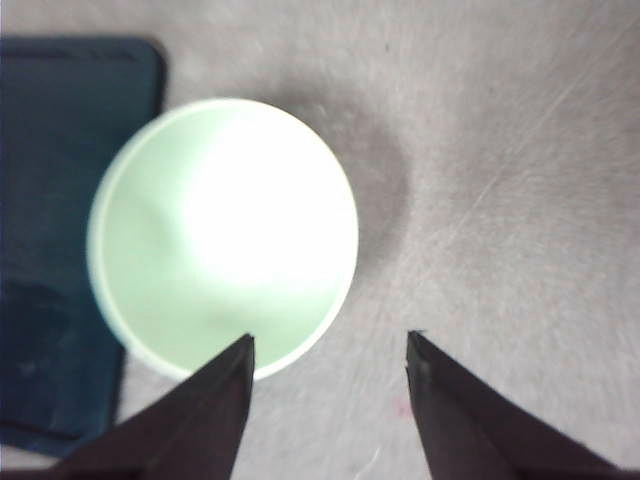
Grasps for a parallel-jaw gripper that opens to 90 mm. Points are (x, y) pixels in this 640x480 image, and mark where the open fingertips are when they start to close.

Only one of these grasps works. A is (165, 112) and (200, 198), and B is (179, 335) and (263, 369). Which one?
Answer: A

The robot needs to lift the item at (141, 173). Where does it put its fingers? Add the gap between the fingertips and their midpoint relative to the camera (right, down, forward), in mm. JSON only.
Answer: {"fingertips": [[140, 128], [197, 212]], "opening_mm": 62, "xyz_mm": [-91, -39, 259]}

